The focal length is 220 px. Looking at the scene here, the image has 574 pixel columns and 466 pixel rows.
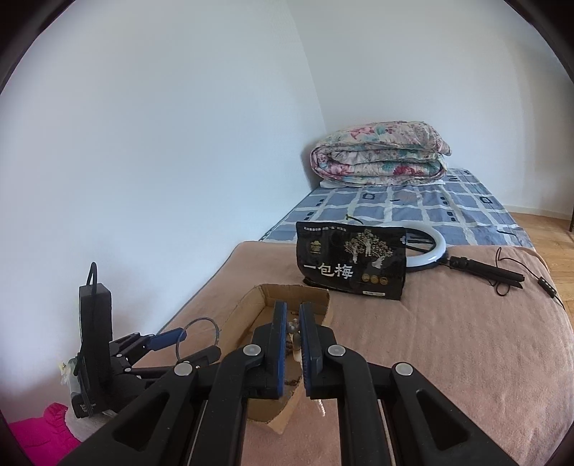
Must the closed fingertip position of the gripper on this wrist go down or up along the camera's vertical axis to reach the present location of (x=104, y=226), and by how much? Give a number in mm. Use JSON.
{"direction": "up", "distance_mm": 86}

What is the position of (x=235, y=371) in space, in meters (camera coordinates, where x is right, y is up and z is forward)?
(-0.017, -0.040, 0.063)

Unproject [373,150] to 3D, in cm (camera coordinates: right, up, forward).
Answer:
(42.8, 50.0, 97.6)

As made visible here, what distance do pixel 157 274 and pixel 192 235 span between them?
0.498ft

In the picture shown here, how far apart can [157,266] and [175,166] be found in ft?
0.884

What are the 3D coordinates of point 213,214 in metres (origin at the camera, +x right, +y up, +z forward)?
(-0.230, 0.107, 0.648)

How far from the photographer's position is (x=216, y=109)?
0.598 meters

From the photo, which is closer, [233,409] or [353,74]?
[233,409]

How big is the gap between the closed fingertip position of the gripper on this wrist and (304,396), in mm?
245

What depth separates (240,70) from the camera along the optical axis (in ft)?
2.148

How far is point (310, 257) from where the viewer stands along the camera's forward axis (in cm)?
48.0

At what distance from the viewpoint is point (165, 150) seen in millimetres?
473

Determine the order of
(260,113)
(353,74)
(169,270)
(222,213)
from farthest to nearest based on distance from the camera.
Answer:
(353,74) → (260,113) → (222,213) → (169,270)

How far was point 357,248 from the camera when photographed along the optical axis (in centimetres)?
41.8

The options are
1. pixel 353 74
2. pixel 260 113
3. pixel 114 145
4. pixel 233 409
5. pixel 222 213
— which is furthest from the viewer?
pixel 353 74

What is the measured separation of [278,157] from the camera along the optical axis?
3.070 feet

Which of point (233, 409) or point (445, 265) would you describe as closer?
point (233, 409)

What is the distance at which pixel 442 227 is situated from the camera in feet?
1.937

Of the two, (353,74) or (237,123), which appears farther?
(353,74)

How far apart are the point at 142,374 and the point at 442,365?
15.54 inches

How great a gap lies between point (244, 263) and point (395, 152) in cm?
88.6

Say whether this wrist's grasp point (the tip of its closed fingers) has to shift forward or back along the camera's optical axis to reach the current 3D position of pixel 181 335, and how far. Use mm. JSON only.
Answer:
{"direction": "forward", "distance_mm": 122}

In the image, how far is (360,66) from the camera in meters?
1.061

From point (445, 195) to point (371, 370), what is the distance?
3.368 feet

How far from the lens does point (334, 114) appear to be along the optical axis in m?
1.350

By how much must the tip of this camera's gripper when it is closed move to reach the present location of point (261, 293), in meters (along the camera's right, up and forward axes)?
(-0.059, -0.058, 0.339)

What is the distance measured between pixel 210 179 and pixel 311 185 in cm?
75.4
